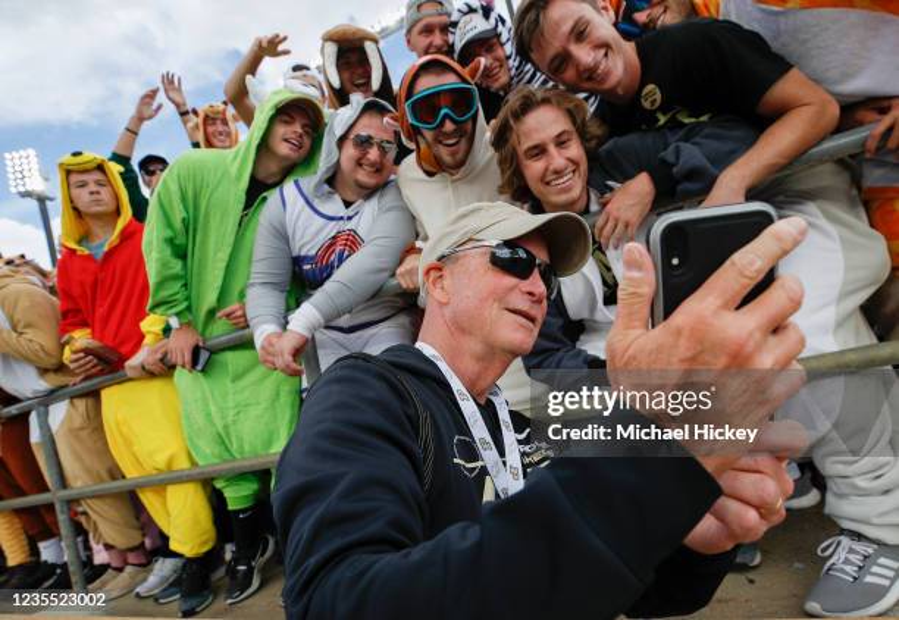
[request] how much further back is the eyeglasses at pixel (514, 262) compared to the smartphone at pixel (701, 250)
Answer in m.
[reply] Depth difference is 0.41 meters.
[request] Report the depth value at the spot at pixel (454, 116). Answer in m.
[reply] Its depth is about 1.36 meters.
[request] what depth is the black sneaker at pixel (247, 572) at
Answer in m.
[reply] Maybe 1.62 meters.
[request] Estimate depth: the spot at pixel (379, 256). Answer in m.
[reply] Its depth is about 1.39 meters.
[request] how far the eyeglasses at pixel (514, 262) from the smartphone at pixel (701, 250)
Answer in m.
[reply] About 0.42 meters apart.
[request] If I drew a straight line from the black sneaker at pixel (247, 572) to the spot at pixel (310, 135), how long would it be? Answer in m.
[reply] approx 1.12 meters
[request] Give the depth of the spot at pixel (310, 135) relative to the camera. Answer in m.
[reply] The spot at pixel (310, 135) sits about 1.73 meters away.
